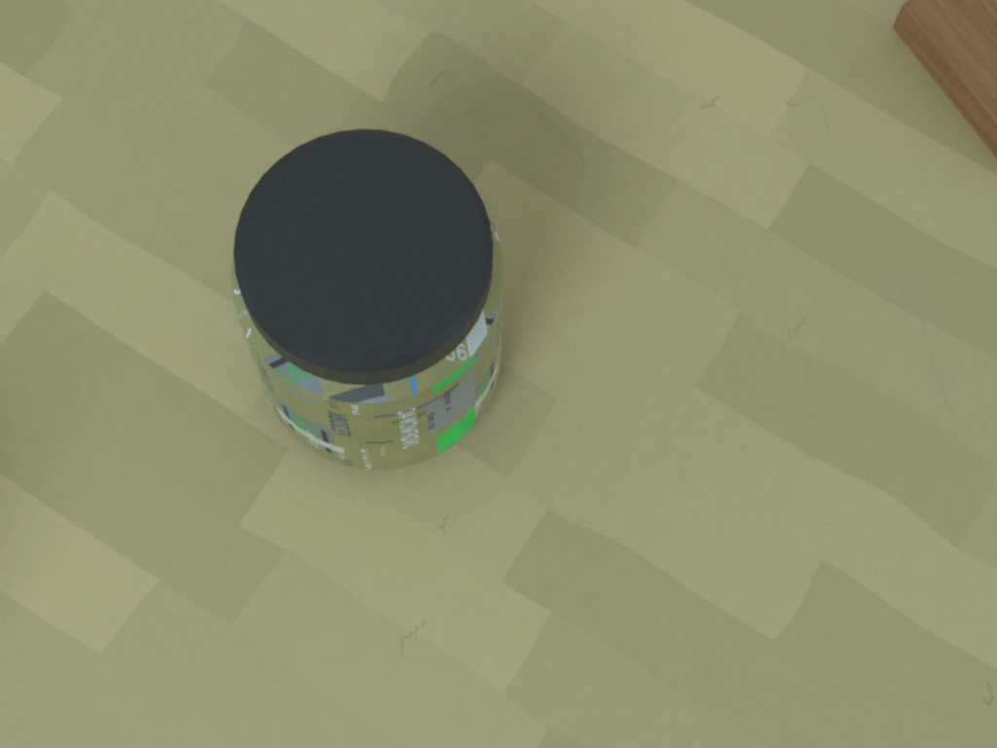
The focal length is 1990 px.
the jar at (x=370, y=297) depth from viewpoint ... 19.9 inches
the point at (x=297, y=248) distance from lens ... 20.0 inches
the point at (x=268, y=246) depth ... 20.0 inches
the point at (x=632, y=669) to the jar at (x=370, y=297) dist ... 5.7 inches
the point at (x=327, y=445) depth estimate ... 22.5 inches
camera-to-point at (x=815, y=682) distance ... 22.7 inches
